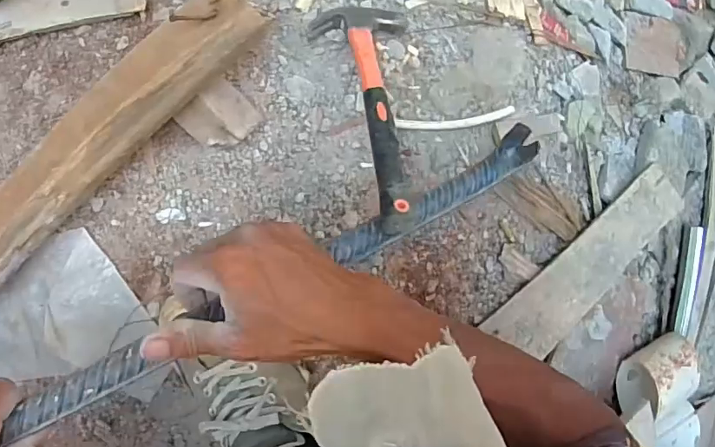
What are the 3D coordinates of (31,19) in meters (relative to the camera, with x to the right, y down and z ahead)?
(-0.281, -0.208, 0.408)

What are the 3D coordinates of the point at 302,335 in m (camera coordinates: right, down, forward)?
(-0.032, 0.066, 0.311)

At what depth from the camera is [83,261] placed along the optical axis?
0.467 meters

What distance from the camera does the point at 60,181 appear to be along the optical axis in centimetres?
38.8

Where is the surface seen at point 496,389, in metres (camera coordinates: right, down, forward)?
(0.095, 0.101, 0.331)

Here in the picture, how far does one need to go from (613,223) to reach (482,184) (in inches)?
9.17

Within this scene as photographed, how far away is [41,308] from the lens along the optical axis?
46.5cm

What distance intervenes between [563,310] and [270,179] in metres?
0.348

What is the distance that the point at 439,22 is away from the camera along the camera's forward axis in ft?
1.858

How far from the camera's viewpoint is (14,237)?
1.264 ft

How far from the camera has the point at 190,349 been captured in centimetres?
29.2

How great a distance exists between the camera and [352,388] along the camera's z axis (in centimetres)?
18.8

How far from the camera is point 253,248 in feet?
1.017

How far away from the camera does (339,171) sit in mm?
531
